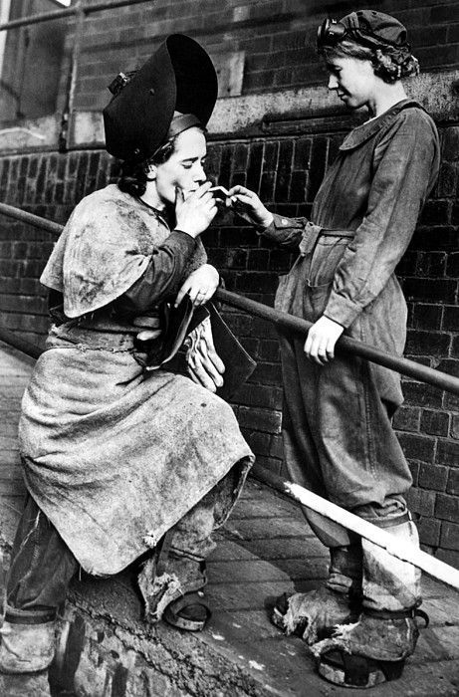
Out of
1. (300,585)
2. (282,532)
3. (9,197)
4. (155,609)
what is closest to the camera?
(155,609)

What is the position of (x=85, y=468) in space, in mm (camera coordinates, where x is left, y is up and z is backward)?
(474, -394, -2662)

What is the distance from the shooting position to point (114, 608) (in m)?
2.70

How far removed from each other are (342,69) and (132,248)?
0.91 m

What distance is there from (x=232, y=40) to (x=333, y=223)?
3.26 m

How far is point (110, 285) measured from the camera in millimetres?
2660

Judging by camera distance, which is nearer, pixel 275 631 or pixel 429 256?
pixel 275 631

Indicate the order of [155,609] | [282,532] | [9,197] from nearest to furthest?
[155,609], [282,532], [9,197]

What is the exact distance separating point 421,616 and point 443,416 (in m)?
1.39

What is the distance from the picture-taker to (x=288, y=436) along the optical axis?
2.88 metres

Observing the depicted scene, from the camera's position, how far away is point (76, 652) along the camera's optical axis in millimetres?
2824

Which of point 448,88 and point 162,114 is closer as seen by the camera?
point 162,114

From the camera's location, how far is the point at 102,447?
8.75 feet

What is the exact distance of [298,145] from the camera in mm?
4664

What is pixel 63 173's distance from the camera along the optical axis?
20.4ft

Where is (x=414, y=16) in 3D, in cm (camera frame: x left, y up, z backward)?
(-104, 186, -454)

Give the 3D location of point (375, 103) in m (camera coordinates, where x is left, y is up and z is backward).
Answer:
(-0.49, 0.82, -2.70)

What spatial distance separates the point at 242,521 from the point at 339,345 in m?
1.76

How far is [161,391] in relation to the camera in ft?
9.10

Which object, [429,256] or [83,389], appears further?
[429,256]

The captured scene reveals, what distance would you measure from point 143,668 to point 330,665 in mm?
614

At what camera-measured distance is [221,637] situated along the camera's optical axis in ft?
8.18

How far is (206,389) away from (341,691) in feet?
3.42
